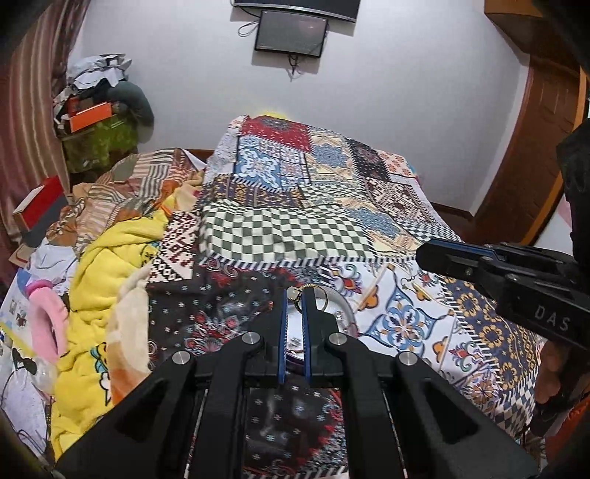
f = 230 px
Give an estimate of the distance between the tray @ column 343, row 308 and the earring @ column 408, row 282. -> 125 mm
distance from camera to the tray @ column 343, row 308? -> 236 mm
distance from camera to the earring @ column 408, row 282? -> 295 mm
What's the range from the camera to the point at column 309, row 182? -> 613 mm
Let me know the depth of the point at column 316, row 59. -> 1074 mm
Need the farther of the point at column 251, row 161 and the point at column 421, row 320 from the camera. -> the point at column 251, row 161
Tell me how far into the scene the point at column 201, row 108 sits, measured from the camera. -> 1234 mm
